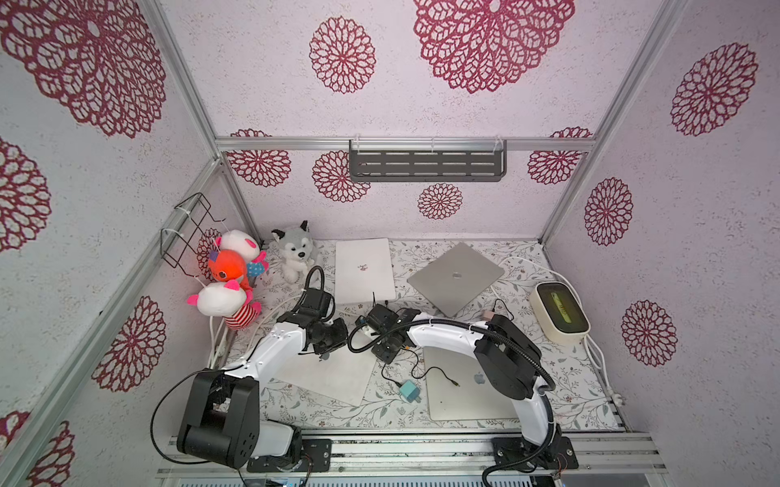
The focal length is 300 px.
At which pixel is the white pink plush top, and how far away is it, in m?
(239, 241), 0.952 m
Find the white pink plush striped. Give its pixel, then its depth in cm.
(230, 300), 82.1 cm
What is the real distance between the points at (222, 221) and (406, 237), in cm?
68.3
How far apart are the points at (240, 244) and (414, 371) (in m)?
0.665
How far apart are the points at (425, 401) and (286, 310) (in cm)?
54.1
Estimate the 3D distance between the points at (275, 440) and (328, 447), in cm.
22.0
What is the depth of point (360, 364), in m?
0.902
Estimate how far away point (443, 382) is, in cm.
86.9
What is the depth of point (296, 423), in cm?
80.5
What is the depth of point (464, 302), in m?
1.042
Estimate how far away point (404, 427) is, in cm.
80.5
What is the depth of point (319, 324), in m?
0.681
